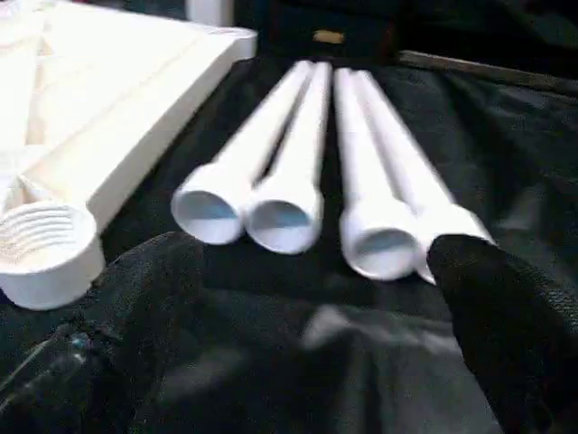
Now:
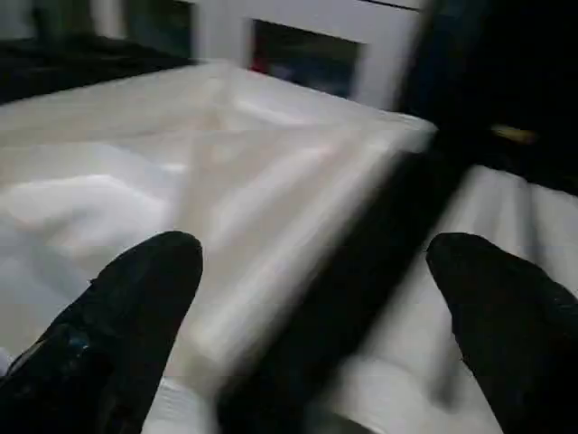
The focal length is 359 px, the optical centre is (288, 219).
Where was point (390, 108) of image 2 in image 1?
[226, 26]
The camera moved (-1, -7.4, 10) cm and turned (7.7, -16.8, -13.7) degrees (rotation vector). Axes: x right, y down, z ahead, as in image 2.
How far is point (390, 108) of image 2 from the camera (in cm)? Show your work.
In image 1: (226, 26)
Lens distortion: small
Corrected for the turn = (226, 26) rotated by (-7.7, 16.8, 13.7) degrees = (371, 86)
Parallax in y = 86 - 108 = -22 px
Pixels from centre = 86 - 219 = -133 px
Depth = (focal length * move down - pixels from centre * move ahead) / parallax = (359 * (-7.4) - (-133) * 10) / (-22) = (-2656.6 - (-1330)) / (-22) = -1326.6 / (-22) = 60.3 cm
